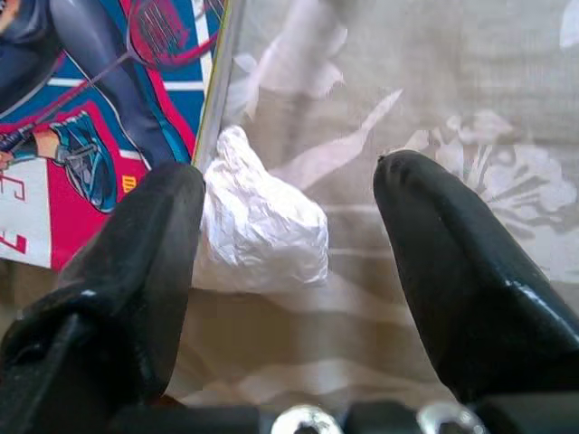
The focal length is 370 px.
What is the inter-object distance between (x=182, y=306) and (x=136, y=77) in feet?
0.270

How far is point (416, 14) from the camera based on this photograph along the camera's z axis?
0.112 metres

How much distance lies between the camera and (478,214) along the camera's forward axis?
66 millimetres

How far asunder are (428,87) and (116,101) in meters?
0.102

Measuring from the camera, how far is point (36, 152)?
13.1 cm

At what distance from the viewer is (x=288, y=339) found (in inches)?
4.76

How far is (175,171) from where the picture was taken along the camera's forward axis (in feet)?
0.298

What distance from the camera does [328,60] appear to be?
4.61 inches

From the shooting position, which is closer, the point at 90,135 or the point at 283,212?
the point at 283,212

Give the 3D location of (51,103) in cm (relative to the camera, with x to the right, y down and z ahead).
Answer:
(-8.3, -3.9, 12.9)

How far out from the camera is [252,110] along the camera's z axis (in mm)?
118

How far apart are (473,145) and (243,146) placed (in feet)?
0.227

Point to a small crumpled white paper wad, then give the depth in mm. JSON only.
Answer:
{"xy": [261, 230], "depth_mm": 103}

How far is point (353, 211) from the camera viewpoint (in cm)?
11.4

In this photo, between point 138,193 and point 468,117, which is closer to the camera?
point 138,193

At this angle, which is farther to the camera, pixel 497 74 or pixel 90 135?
pixel 90 135

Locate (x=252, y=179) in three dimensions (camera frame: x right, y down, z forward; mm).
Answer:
(-10, -10, 110)

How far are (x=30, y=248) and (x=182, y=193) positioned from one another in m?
0.089
